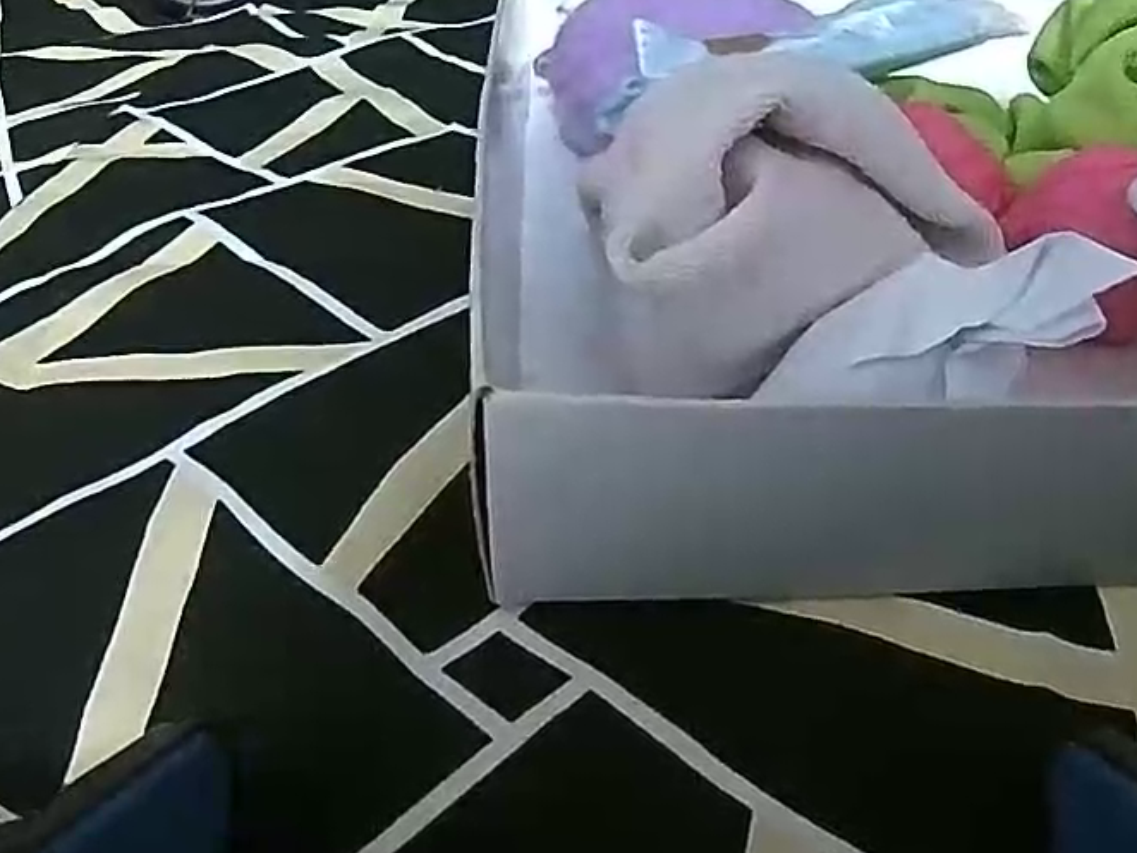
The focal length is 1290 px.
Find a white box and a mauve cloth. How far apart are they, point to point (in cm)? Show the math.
White box: at (1086, 481), depth ≈ 17.3 cm
Mauve cloth: at (761, 187), depth ≈ 17.7 cm
Gap in the image plane ≈ 6.1 cm
Depth gap = 17.7 - 17.3 = 0.4 cm
Distance = sqrt(gap in the image plane^2 + depth gap^2) = sqrt(6.1^2 + 0.4^2) = 6.1 cm
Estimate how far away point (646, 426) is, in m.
0.162
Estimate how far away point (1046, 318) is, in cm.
17.0
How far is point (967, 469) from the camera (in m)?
0.170
